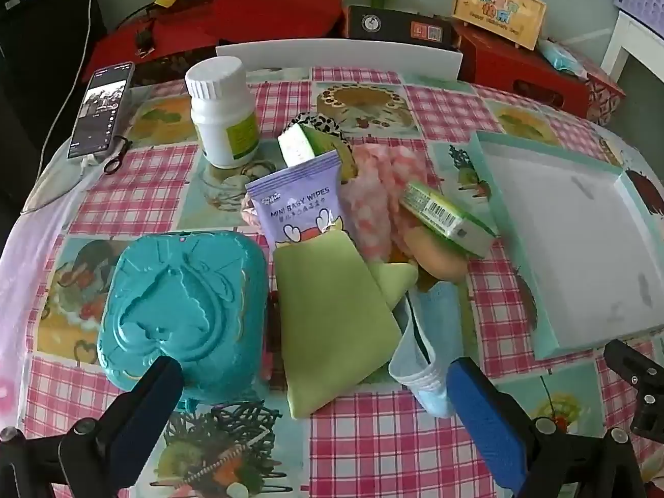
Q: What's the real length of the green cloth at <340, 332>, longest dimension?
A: 89 millimeters.
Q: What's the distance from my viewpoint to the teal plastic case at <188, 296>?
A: 124 millimeters.
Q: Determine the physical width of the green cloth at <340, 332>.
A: 60 millimeters.
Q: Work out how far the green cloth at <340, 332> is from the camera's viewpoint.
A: 164 millimeters.
